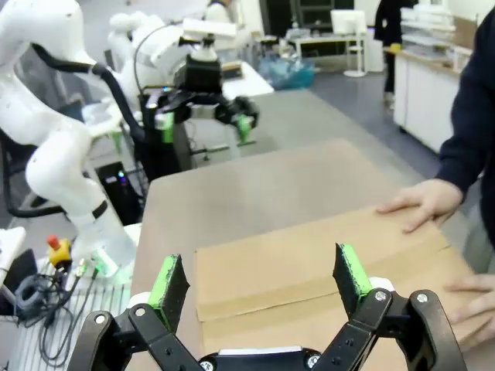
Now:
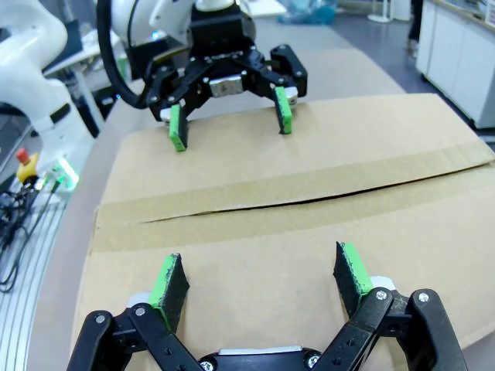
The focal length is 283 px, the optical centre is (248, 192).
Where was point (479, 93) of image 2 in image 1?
hidden
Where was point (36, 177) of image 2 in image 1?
[69, 262]
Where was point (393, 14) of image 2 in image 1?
[367, 67]
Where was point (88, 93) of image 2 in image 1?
[94, 173]
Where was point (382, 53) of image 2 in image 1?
[361, 110]
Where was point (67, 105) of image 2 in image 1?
[105, 202]
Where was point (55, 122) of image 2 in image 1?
[96, 218]
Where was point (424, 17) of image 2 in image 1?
[397, 71]
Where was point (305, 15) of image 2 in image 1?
[286, 79]
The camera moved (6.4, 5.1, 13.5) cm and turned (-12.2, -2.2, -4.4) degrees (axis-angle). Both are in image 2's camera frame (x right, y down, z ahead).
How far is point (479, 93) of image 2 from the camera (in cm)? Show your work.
In image 1: hidden, so can't triangulate
Depth ≈ 147.7 cm
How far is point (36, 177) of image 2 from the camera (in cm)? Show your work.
In image 1: (69, 262)
Lens distortion: too large to triangulate
Depth ≈ 62.3 cm
